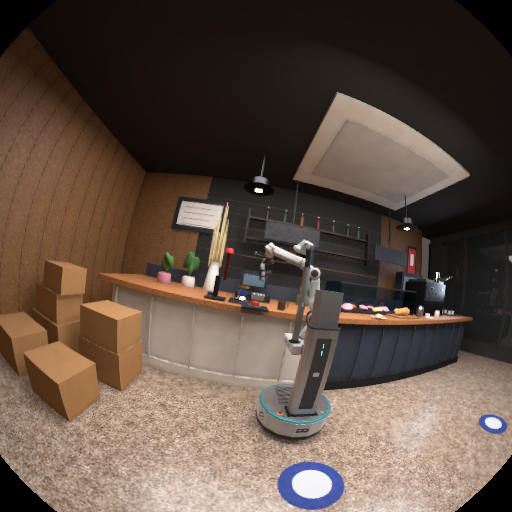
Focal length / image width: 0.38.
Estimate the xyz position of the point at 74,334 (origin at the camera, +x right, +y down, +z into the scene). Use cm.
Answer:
(-198.1, 85.7, 135.0)

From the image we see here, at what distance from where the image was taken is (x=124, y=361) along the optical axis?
1.284m

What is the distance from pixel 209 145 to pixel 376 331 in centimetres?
367.9

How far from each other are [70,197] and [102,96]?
152.5 centimetres

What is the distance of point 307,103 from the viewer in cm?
167.1

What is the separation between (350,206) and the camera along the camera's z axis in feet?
13.406

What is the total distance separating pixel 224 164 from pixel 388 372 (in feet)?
14.363

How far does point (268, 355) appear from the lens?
1939 millimetres

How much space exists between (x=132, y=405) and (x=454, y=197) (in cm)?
550.6

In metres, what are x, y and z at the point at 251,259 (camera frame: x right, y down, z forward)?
(-0.088, 0.069, 3.833)

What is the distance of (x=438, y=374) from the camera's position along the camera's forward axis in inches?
71.01

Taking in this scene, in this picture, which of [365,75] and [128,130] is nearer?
[365,75]

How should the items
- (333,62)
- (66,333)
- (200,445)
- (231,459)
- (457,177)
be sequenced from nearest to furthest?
(231,459) → (200,445) → (333,62) → (66,333) → (457,177)

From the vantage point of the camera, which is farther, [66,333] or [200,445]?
[66,333]

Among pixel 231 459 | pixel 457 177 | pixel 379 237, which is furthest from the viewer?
pixel 379 237

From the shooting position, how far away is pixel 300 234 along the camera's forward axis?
3251mm

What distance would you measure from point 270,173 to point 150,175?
110.62 inches

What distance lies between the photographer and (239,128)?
7.592 ft

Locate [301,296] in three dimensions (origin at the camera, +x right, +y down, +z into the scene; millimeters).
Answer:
(323, 288, 1342)

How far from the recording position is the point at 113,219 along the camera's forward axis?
3.094m

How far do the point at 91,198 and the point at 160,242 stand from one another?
1.730 meters

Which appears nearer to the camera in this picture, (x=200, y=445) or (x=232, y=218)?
(x=200, y=445)

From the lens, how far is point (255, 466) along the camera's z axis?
29.24 inches
